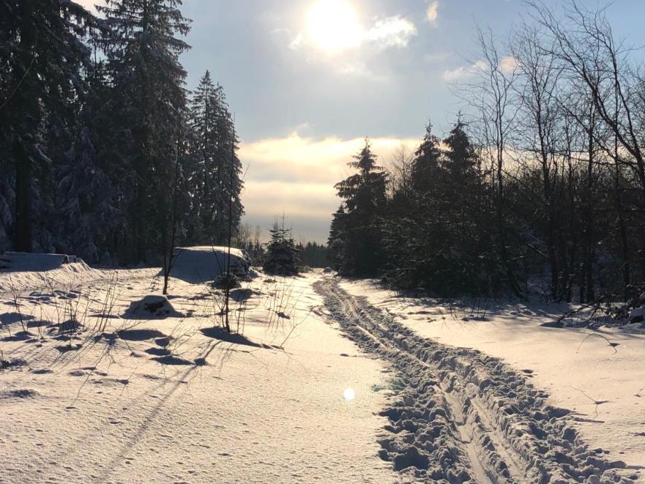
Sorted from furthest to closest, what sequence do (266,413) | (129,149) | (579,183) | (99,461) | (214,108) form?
1. (214,108)
2. (129,149)
3. (579,183)
4. (266,413)
5. (99,461)

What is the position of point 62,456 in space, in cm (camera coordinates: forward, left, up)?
(327, 163, -134)

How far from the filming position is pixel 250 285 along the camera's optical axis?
18.1 meters

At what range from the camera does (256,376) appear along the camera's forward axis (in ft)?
19.1

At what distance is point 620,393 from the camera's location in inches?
198

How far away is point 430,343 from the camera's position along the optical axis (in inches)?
336

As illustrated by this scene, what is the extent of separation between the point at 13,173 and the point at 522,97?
2043 cm

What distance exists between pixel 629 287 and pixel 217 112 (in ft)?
119

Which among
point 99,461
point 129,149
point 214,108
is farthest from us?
point 214,108

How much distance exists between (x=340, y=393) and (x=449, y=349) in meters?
3.00

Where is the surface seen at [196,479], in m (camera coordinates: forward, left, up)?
(3.32, 0.81, -1.52)

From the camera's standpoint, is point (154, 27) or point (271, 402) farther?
point (154, 27)

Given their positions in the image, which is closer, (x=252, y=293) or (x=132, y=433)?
(x=132, y=433)

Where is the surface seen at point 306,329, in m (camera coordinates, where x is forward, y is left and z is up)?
(9.90, 0.31, -1.72)

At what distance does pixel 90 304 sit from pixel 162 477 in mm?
6561

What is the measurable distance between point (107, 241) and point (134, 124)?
629cm

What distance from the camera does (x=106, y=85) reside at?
84.5 feet

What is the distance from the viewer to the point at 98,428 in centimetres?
378

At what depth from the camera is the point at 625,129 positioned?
37.2 feet

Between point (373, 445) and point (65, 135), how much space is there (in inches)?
749

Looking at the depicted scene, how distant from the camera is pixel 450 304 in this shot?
14.1 metres

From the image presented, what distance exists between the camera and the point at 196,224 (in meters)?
33.6

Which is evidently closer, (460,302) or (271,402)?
(271,402)
